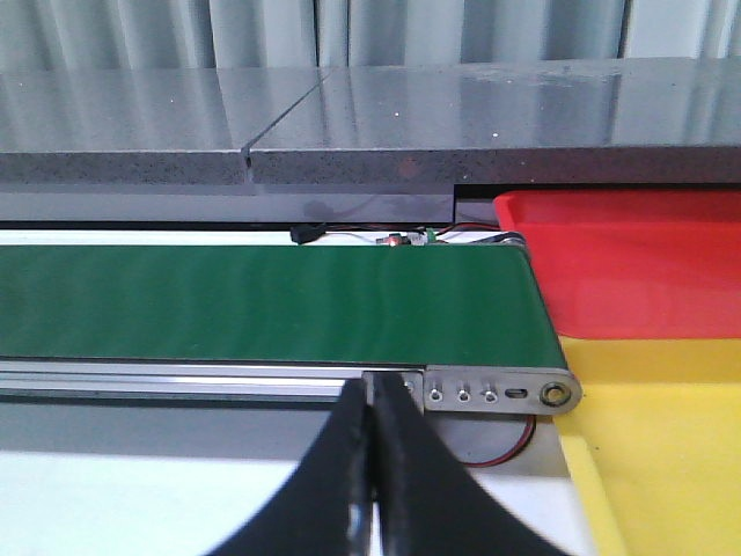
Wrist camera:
Check the distance from my fingertips to the yellow plastic tray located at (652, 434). About 29.4 centimeters
